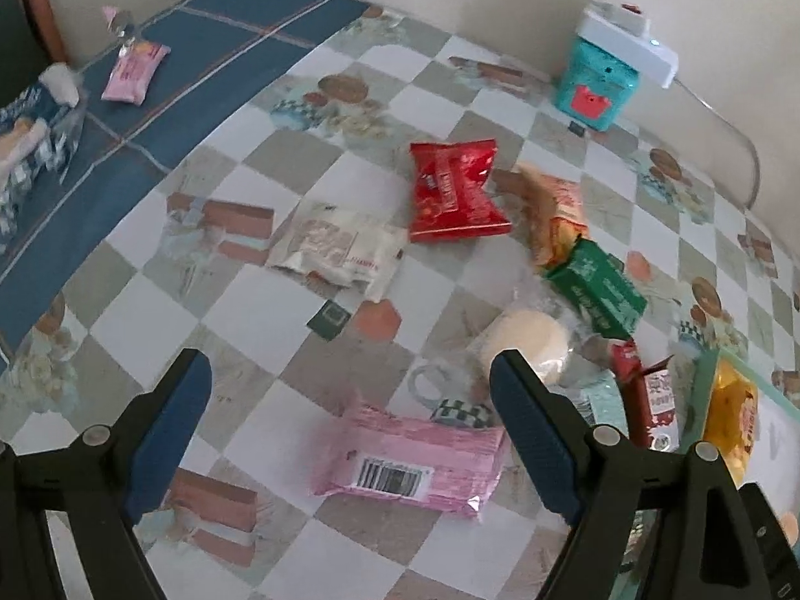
Actual length of the white packet seen at (340, 244), please. Measure in millimetres.
Answer: 84
For my lab report, what is the width of the white packet seen at (340, 244)? Measure in millimetres.
Answer: 53
How far away from the viewer does the white packet seen at (340, 244) sit? Measure in millimetres.
Answer: 269
The pink packet seen at (426, 464) and the red packet seen at (452, 204): which one is nearer to the camera?
Answer: pink packet
